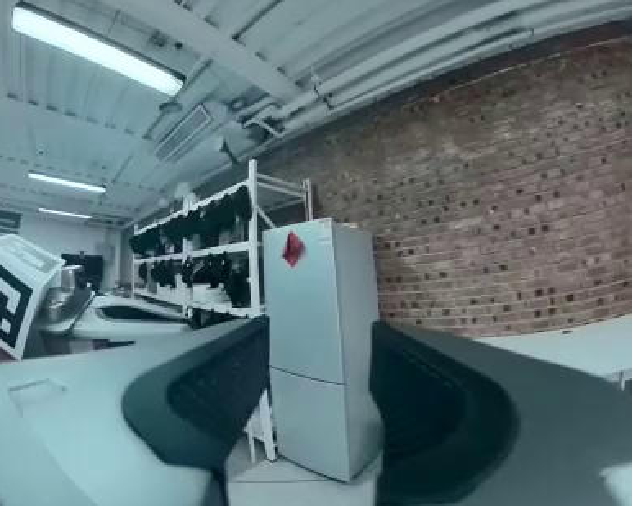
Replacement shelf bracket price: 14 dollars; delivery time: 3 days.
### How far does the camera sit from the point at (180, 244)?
Somewhere near 2.22 m.

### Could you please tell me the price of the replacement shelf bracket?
The replacement shelf bracket costs 14 dollars.

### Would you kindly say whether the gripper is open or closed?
It is open.

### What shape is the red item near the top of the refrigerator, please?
The red item is roughly diamond-shaped.

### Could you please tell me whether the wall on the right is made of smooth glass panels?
No, the wall on the right is made of bricks.

